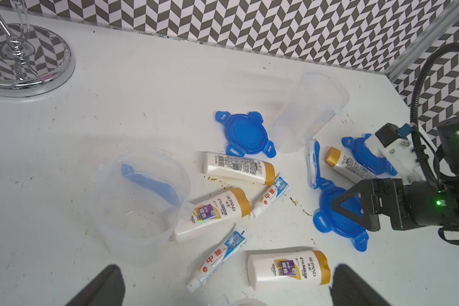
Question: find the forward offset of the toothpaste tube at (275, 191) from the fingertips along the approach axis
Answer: 10.2 in.

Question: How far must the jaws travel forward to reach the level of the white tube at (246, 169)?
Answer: 10.5 in.

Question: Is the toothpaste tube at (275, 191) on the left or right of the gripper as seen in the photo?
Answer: Right.

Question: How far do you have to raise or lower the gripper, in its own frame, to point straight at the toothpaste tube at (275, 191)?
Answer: 6.9 in down.

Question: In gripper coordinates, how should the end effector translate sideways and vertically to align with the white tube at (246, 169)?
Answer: 2.0 in right, 5.5 in down.

